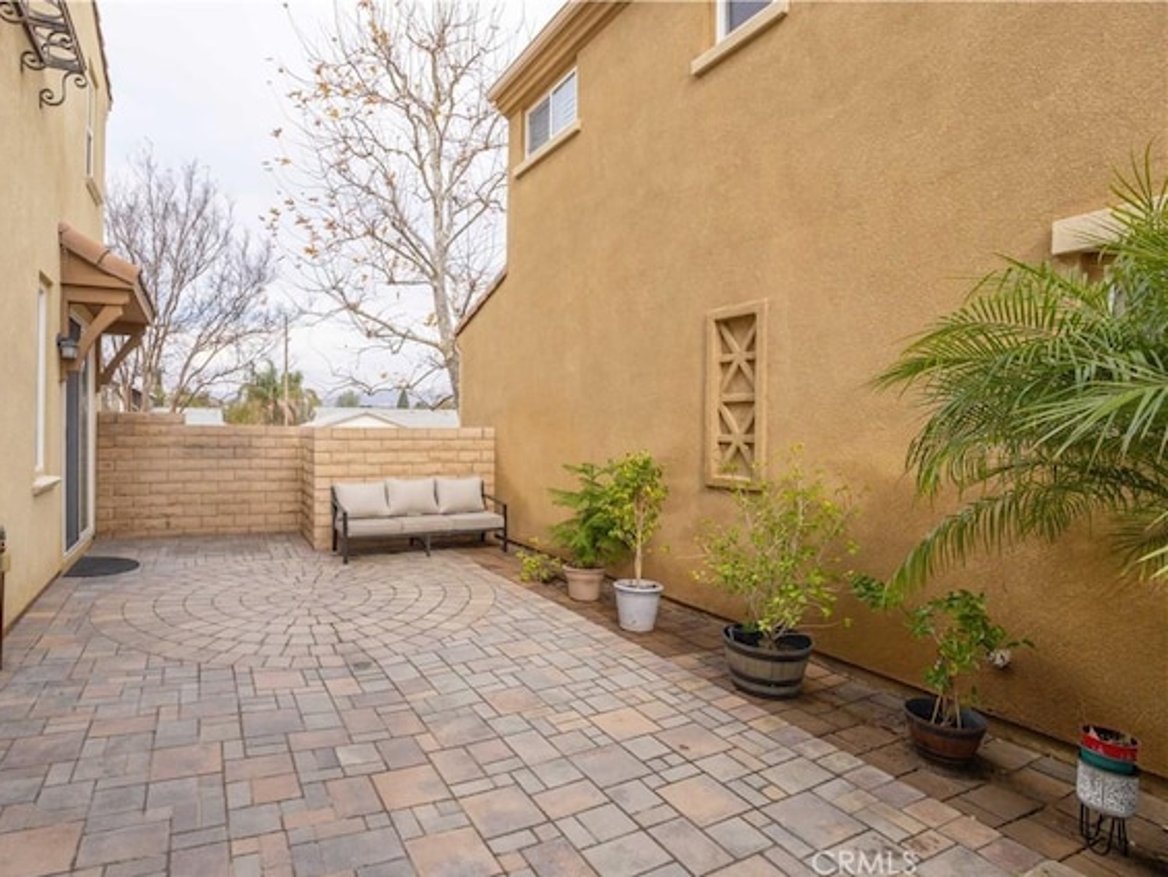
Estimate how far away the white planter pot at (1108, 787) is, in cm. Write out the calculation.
Endpoints: (1075, 784), (1138, 800)
Physical span ≈ 25.1 cm
Span in pixels = √((1138 − 1075)² + (800 − 784)²) = 65 px
Focal length ≈ 650 px
Distance = focal length × physical span ÷ span in pixels = 650 × 25.1 ÷ 65 = 251.0 cm
